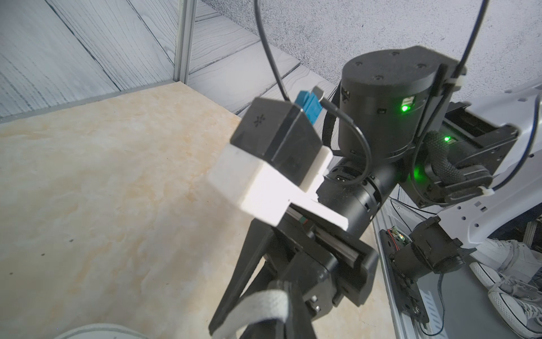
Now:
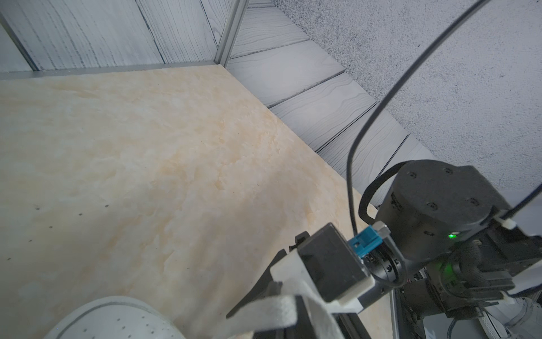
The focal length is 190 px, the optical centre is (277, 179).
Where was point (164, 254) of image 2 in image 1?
[140, 275]
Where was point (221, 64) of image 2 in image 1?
[181, 81]
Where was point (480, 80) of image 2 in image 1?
[424, 46]
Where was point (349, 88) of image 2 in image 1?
[308, 79]
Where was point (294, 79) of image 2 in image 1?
[255, 81]
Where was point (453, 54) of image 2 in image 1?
[395, 27]
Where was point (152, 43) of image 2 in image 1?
[102, 73]
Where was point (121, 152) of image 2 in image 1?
[82, 185]
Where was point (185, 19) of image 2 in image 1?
[133, 44]
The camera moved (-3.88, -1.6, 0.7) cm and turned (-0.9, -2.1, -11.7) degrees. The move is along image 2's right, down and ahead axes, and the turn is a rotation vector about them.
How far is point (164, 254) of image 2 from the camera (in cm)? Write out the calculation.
Match in image 1: (140, 275)
Lens distortion: small, but non-square pixels can throw off triangulation
Depth ~ 22.9 cm
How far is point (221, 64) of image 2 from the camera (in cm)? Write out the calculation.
Match in image 1: (181, 81)
Lens distortion: small, but non-square pixels can throw off triangulation
Depth ~ 60.2 cm
